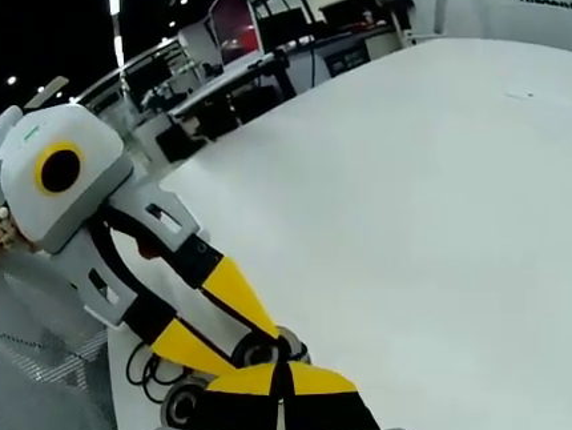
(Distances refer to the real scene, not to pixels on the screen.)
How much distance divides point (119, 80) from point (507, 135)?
16.990 feet

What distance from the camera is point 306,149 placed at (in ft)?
1.144

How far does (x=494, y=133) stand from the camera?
22.3cm

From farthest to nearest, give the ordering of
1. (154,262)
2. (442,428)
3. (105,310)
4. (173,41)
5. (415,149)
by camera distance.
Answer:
(173,41)
(154,262)
(415,149)
(105,310)
(442,428)

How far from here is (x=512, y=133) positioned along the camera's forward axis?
0.211 metres

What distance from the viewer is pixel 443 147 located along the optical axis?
9.45 inches

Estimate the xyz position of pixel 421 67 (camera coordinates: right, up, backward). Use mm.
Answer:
(283, 311, -482)

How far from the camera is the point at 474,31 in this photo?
1.168 meters

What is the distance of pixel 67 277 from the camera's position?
0.399 feet

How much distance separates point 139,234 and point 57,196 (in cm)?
5.7

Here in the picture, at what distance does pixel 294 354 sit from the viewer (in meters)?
0.126

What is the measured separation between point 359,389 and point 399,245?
0.097 metres

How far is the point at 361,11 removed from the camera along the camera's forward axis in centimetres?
206.8

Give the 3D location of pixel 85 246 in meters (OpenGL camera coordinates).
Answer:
(-0.115, -0.018, -0.131)

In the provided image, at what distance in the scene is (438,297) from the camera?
136 millimetres

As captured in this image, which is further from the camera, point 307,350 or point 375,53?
point 375,53

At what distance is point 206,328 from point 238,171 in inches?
9.46

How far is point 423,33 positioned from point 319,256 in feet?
7.070

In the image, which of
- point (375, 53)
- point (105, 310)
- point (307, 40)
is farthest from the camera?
point (307, 40)

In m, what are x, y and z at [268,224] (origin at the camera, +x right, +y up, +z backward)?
(-0.016, -0.008, -0.254)

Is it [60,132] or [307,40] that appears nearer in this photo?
[60,132]

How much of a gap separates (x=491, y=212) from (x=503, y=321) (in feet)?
0.279

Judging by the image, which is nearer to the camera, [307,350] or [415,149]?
[307,350]
